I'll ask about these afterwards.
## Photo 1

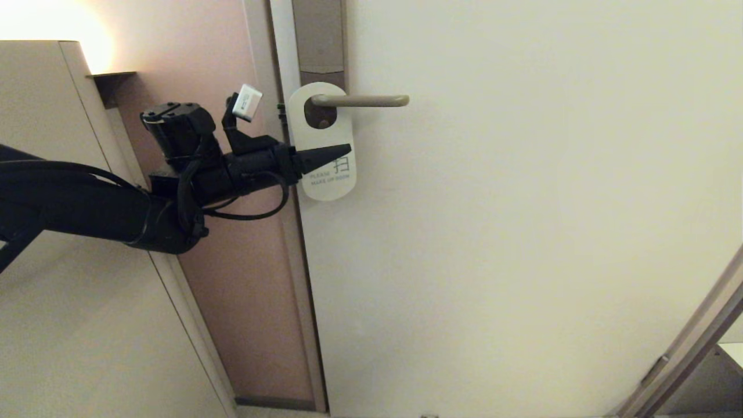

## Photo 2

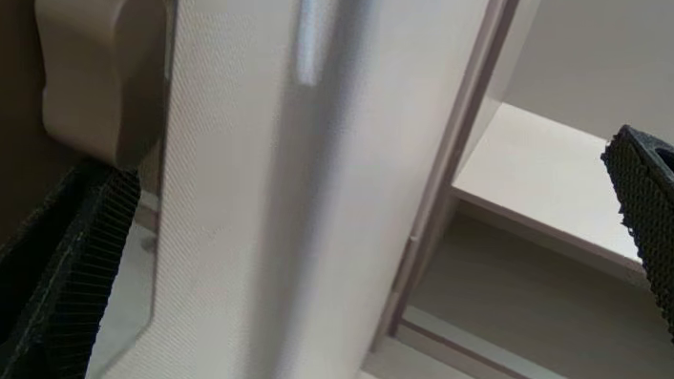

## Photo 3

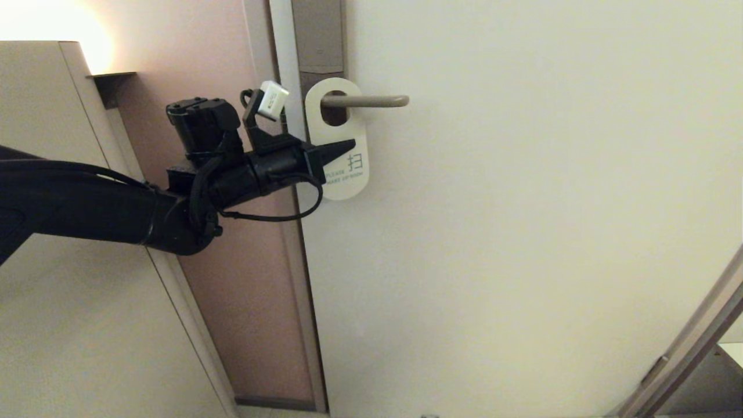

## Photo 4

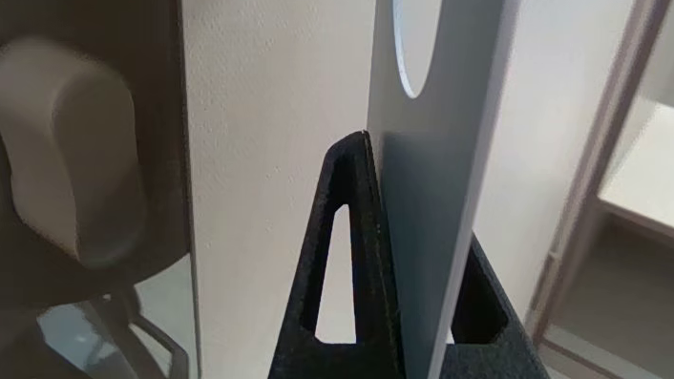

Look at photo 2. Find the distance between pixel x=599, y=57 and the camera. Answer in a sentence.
Pixel x=599, y=57 has a depth from the camera of 4.1ft.
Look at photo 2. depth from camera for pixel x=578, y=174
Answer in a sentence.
The image puts pixel x=578, y=174 at a depth of 4.1ft.
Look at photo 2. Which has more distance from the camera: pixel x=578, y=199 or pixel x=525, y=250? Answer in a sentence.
Between pixel x=525, y=250 and pixel x=578, y=199, the more distant from the lens is pixel x=525, y=250.
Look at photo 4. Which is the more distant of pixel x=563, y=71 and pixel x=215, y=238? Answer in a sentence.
Of pixel x=563, y=71 and pixel x=215, y=238, the one with the larger depth is pixel x=563, y=71.
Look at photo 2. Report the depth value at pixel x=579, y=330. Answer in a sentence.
The image puts pixel x=579, y=330 at a depth of 4.6ft.
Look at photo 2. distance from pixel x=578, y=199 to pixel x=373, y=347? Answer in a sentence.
The direct distance between pixel x=578, y=199 and pixel x=373, y=347 works out to 1.6ft.
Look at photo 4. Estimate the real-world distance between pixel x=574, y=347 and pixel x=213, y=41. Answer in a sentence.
Measured point to point, pixel x=574, y=347 and pixel x=213, y=41 are 3.9ft apart.
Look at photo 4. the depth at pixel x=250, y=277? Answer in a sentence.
From the look of it, pixel x=250, y=277 is 0.9ft from the camera.
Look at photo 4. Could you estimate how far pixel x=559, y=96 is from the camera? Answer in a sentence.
The estimated depth of pixel x=559, y=96 from the camera is 2.3ft.
